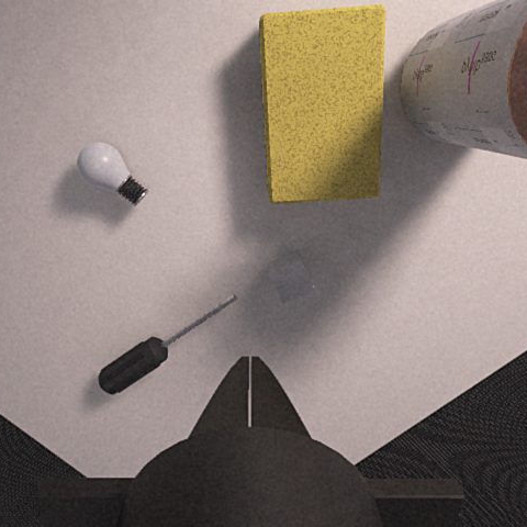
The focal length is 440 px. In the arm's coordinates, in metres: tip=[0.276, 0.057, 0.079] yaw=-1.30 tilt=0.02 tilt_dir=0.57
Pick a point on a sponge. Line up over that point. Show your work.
Sponge: pixel (323, 102)
Spot straight below the gripper: (251, 264)
Offset right in the picture ≈ 0.038 m
Offset up in the picture ≈ 0.102 m
Picture right, in the arm's axes = (cos(yaw), sin(yaw)) = (cos(-1.30), sin(-1.30)) = (0.267, -0.964)
Picture up, in the arm's axes = (-sin(yaw), cos(yaw)) = (0.964, 0.267)
Move = offset right · picture right + offset up · picture up = 0.038 · (0.267, -0.964) + 0.102 · (0.964, 0.267) = (0.108, -0.009) m
Target = tip + move = (0.276, 0.057) + (0.108, -0.009) = (0.384, 0.048) m
Length of the move = √(0.108² + (-0.009)²) = 0.108 m
Already lined up (within 0.02 m)? 0.108 ≥ 0.02, so no
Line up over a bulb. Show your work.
Bulb: pixel (108, 171)
Spot straight below the gripper: (251, 264)
Offset right in the picture ≈ -0.082 m
Offset up in the picture ≈ 0.064 m
Picture right, in the arm's axes = (cos(yaw), sin(yaw)) = (cos(-1.30), sin(-1.30)) = (0.267, -0.964)
Picture up, in the arm's axes = (-sin(yaw), cos(yaw)) = (0.964, 0.267)
Move = offset right · picture right + offset up · picture up = -0.082 · (0.267, -0.964) + 0.064 · (0.964, 0.267) = (0.040, 0.096) m
Target = tip + move = (0.276, 0.057) + (0.040, 0.096) = (0.316, 0.153) m
Length of the move = √(0.040² + 0.096²) = 0.104 m
Already lined up (within 0.02 m)? 0.104 ≥ 0.02, so no
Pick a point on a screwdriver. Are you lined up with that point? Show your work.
Screwdriver: pixel (146, 356)
Spot straight below the gripper: (251, 264)
Offset right in the picture ≈ -0.071 m
Offset up in the picture ≈ -0.059 m
Picture right, in the arm's axes = (cos(yaw), sin(yaw)) = (cos(-1.30), sin(-1.30)) = (0.267, -0.964)
Picture up, in the arm's axes = (-sin(yaw), cos(yaw)) = (0.964, 0.267)
Move = offset right · picture right + offset up · picture up = -0.071 · (0.267, -0.964) + (-0.059) · (0.964, 0.267) = (-0.076, 0.053) m
Target = tip + move = (0.276, 0.057) + (-0.076, 0.053) = (0.200, 0.110) m
Length of the move = √((-0.076)² + 0.053²) = 0.093 m
Lined up (within 0.02 m)? 0.093 ≥ 0.02, so no
